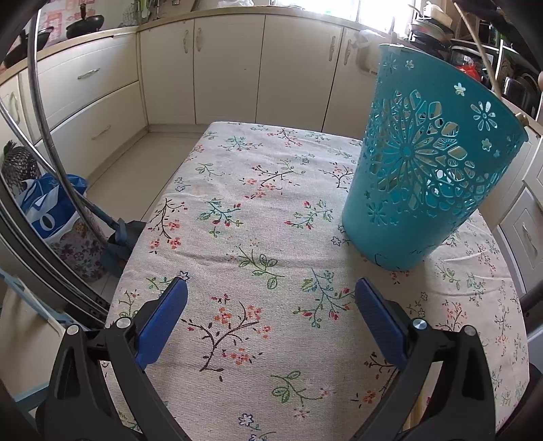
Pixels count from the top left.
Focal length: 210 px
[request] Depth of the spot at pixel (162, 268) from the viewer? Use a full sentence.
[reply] In camera coordinates, the spot at pixel (162, 268) has a depth of 138 millimeters.
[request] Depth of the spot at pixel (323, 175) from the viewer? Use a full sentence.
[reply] In camera coordinates, the spot at pixel (323, 175) has a depth of 241 millimeters.
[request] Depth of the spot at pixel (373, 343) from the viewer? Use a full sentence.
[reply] In camera coordinates, the spot at pixel (373, 343) has a depth of 116 millimeters.
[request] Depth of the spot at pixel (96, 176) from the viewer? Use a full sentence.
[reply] In camera coordinates, the spot at pixel (96, 176) has a depth of 816 millimeters.
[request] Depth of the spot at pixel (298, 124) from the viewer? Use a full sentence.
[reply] In camera coordinates, the spot at pixel (298, 124) has a depth of 1059 millimeters.
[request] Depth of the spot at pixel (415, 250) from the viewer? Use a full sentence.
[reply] In camera coordinates, the spot at pixel (415, 250) has a depth of 132 millimeters.
